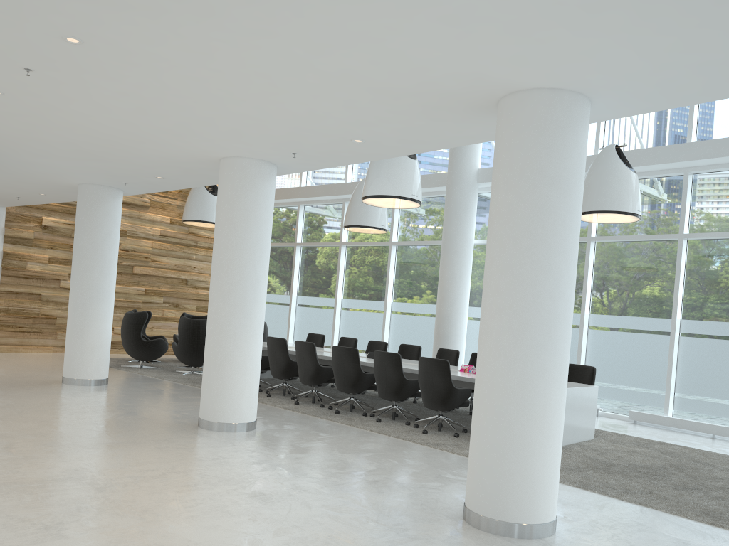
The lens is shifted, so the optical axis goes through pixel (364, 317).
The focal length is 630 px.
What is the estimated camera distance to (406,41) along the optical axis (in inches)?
149

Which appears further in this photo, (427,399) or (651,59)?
(427,399)

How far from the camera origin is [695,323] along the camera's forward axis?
10.3 m

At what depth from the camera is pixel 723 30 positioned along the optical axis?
334 cm

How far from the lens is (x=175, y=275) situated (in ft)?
53.3

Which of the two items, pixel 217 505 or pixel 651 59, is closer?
pixel 651 59

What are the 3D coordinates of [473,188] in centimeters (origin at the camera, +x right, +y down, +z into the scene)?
(220, -258, 1270)

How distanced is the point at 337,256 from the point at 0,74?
36.9ft

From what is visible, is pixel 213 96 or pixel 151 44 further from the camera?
pixel 213 96

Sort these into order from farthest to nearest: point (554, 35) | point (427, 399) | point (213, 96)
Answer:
point (427, 399) > point (213, 96) > point (554, 35)

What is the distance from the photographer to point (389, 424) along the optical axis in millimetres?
8442

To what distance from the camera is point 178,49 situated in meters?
4.19

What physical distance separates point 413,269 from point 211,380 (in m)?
8.05

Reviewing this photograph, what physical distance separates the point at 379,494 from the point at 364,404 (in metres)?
4.12

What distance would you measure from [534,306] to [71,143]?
18.4ft

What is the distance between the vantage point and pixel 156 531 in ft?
12.8

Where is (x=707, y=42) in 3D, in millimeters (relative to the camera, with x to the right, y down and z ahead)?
(1891, -1515, 3482)

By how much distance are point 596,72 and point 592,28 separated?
2.06 ft

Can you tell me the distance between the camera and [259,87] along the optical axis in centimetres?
480

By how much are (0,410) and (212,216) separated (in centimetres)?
683

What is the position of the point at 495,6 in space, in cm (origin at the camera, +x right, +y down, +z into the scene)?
(68, -161, 328)

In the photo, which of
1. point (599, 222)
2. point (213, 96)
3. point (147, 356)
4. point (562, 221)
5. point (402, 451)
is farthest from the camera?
point (147, 356)

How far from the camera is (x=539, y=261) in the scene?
4329mm
